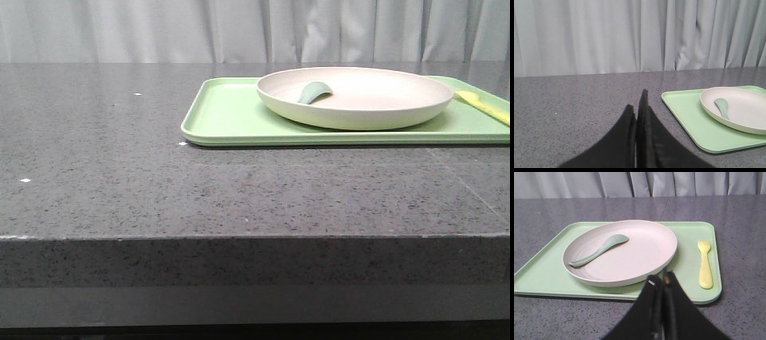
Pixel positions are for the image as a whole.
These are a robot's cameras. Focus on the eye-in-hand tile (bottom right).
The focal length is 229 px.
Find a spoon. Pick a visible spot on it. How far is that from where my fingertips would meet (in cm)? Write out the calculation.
Where the fingertips would meet: at (663, 291), depth: about 11.7 cm
Spoon: at (601, 250), depth: about 48.2 cm
Ahead = object depth - fingertip depth = 48.2 - 11.7 = 36.5 cm
Right of the fingertips: about -12.1 cm
Down from the fingertips: about 1.4 cm
Distance = sqrt(ahead^2 + right^2 + down^2) = sqrt(36.5^2 + (-12.1)^2 + 1.4^2) = 38.5 cm
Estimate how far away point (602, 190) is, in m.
0.839
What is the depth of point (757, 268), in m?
0.415
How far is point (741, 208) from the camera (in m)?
0.654
